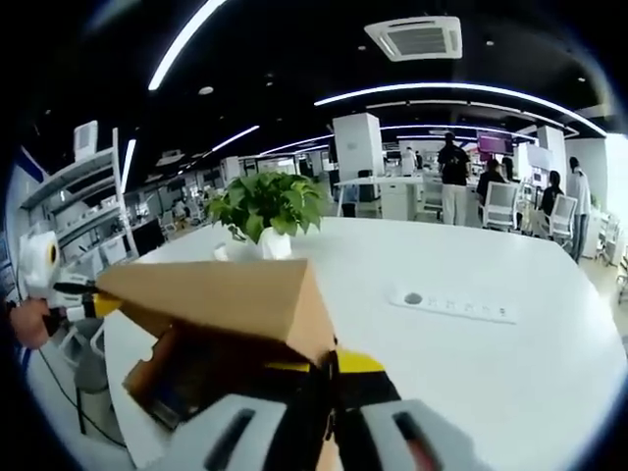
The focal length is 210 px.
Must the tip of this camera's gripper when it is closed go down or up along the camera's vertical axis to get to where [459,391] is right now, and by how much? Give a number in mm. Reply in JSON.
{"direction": "down", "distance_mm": 137}

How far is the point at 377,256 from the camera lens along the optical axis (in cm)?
62.0

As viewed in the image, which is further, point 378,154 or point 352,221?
point 378,154

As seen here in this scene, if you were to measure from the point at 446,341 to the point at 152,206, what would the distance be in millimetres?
6502

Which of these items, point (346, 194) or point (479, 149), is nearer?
point (479, 149)

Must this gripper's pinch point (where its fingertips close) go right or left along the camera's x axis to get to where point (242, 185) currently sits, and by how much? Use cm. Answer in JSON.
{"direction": "left", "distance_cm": 22.6}

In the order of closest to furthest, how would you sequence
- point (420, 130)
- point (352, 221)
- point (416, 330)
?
point (416, 330), point (352, 221), point (420, 130)

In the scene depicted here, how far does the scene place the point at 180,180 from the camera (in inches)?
187.89

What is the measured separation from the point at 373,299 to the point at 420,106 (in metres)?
5.665

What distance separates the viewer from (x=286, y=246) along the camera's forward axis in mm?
681

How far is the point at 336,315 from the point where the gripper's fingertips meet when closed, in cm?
28.1

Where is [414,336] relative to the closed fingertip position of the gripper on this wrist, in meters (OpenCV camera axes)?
(0.146, 0.089, 0.186)

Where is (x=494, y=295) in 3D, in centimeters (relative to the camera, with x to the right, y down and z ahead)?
(39.0, 9.9, 34.7)

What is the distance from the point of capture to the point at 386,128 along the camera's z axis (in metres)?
5.256

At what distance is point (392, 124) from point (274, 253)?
6239mm

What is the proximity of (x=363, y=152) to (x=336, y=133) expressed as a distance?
924mm

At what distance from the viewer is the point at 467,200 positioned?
2.119 m

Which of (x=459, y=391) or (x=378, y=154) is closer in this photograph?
(x=459, y=391)

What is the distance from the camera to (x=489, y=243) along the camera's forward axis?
583 millimetres

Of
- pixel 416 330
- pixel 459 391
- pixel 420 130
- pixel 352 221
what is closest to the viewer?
pixel 459 391

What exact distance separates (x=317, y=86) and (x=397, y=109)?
2445 millimetres

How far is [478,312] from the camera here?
1.048ft

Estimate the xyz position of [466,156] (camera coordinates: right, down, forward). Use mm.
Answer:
(1801, -1214, 1936)

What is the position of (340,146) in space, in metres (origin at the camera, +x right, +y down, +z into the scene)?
(0.459, -2.790, 4.913)

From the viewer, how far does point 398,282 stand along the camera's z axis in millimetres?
475

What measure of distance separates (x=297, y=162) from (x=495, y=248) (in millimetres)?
5928

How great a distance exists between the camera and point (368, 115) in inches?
170.70
